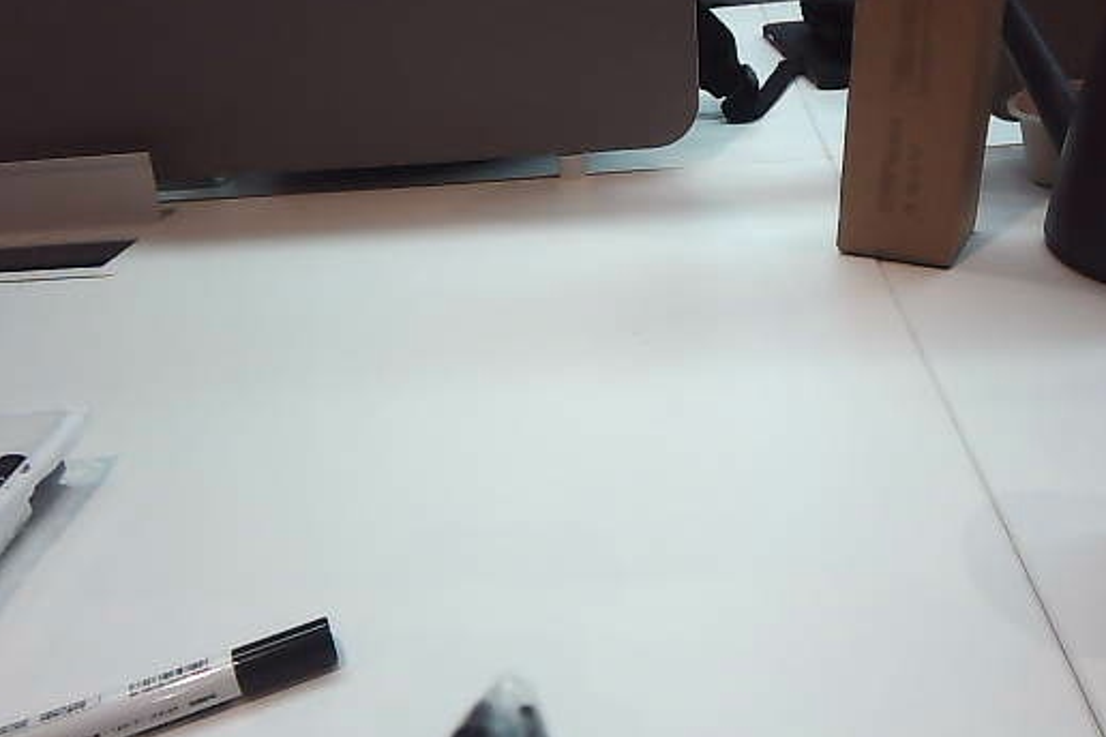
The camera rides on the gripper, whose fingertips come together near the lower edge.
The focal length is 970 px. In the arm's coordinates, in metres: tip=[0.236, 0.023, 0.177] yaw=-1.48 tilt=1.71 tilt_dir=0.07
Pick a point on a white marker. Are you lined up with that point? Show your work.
White marker: at (108, 703)
Going straight down, the gripper lands: below the picture
Error right in the picture ≈ -0.162 m
Error up in the picture ≈ 0.164 m
Picture right, in the arm's axes = (cos(yaw), sin(yaw)) = (cos(-1.48), sin(-1.48)) = (0.091, -0.996)
Picture up, in the arm's axes = (-sin(yaw), cos(yaw)) = (0.996, 0.091)
Move = error right × picture right + error up × picture up = -0.162 × (0.091, -0.996) + 0.164 × (0.996, 0.091) = (0.149, 0.176) m
Target = tip + move = (0.236, 0.023) + (0.149, 0.176) = (0.385, 0.199) m
Length of the move = √(0.149² + 0.176²) = 0.231 m
Lined up (within 0.02 m)? 0.231 ≥ 0.02, so no
